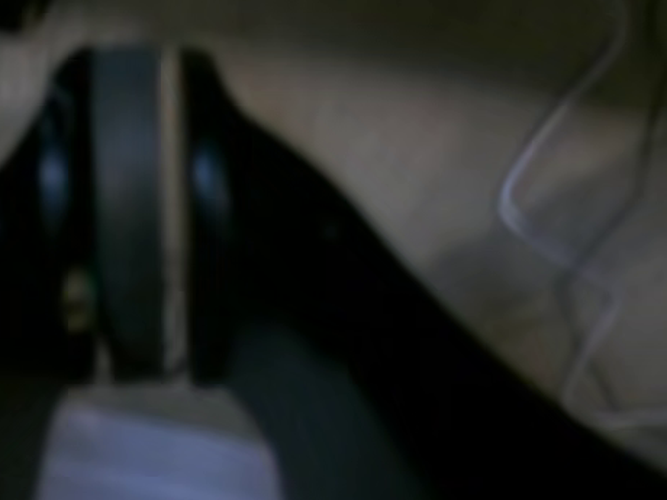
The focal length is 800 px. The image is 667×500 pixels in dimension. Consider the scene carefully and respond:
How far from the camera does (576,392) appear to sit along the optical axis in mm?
1115

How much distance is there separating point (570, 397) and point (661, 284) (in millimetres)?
208

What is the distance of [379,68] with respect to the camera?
2.509ft

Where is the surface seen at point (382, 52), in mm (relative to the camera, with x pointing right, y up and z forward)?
(42, 185, 753)

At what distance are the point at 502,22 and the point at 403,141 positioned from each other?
0.150 meters

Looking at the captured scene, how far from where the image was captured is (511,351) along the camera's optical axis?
1060 mm

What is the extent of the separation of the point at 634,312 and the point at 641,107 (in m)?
0.280

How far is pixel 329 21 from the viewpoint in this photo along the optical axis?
0.716 metres

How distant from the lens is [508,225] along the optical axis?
0.926 metres

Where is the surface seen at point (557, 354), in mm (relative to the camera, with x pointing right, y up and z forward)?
(261, -122, 1068)

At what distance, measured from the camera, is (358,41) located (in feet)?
2.416

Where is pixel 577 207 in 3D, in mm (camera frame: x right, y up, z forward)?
(250, 49, 920)

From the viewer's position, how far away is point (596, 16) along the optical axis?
2.502 ft

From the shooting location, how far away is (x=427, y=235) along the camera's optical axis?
3.034 feet

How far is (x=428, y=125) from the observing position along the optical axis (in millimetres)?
825
